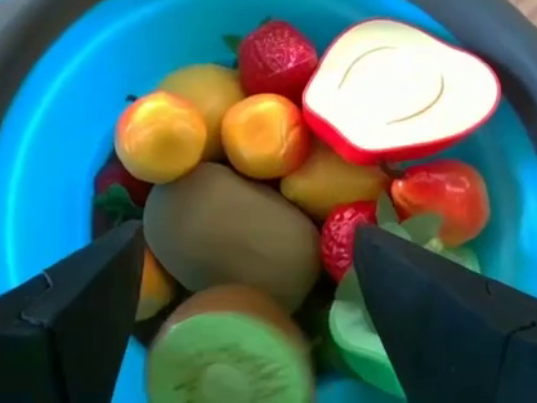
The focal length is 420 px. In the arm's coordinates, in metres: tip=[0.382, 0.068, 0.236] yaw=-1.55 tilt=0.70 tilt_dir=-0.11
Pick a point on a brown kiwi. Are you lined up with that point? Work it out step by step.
Brown kiwi: at (233, 229)
Going straight down, the gripper lands at: (227, 264)
Error right in the picture ≈ 0.001 m
Error up in the picture ≈ 0.011 m
Picture right, in the arm's axes = (cos(yaw), sin(yaw)) = (cos(-1.55), sin(-1.55)) = (0.021, -1.000)
Picture up, in the arm's axes = (-sin(yaw), cos(yaw)) = (1.000, 0.021)
Move = error right × picture right + error up × picture up = 0.001 × (0.021, -1.000) + 0.011 × (1.000, 0.021) = (0.011, -0.001) m
Target = tip + move = (0.382, 0.068) + (0.011, -0.001) = (0.393, 0.067) m
Distance to move = √(0.011² + (-0.001)²) = 0.011 m
Lined up (within 0.02 m)? 0.011 < 0.02, so yes
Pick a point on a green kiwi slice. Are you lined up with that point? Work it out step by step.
Green kiwi slice: at (227, 345)
Going straight down, the gripper lands at: (227, 264)
Error right in the picture ≈ -0.004 m
Error up in the picture ≈ -0.026 m
Picture right, in the arm's axes = (cos(yaw), sin(yaw)) = (cos(-1.55), sin(-1.55)) = (0.021, -1.000)
Picture up, in the arm's axes = (-sin(yaw), cos(yaw)) = (1.000, 0.021)
Move = error right × picture right + error up × picture up = -0.004 × (0.021, -1.000) + (-0.026) × (1.000, 0.021) = (-0.026, 0.003) m
Target = tip + move = (0.382, 0.068) + (-0.026, 0.003) = (0.356, 0.071) m
Distance to move = √((-0.026)² + 0.003²) = 0.026 m
Lined up (within 0.02 m)? 0.026 ≥ 0.02, so no
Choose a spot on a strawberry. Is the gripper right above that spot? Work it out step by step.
Strawberry: at (278, 57)
Going straight down, the gripper lands at: (227, 264)
Error right in the picture ≈ 0.018 m
Error up in the picture ≈ 0.073 m
Picture right, in the arm's axes = (cos(yaw), sin(yaw)) = (cos(-1.55), sin(-1.55)) = (0.021, -1.000)
Picture up, in the arm's axes = (-sin(yaw), cos(yaw)) = (1.000, 0.021)
Move = error right × picture right + error up × picture up = 0.018 × (0.021, -1.000) + 0.073 × (1.000, 0.021) = (0.073, -0.016) m
Target = tip + move = (0.382, 0.068) + (0.073, -0.016) = (0.455, 0.052) m
Distance to move = √(0.073² + (-0.016)²) = 0.075 m
Lined up (within 0.02 m)? 0.075 ≥ 0.02, so no
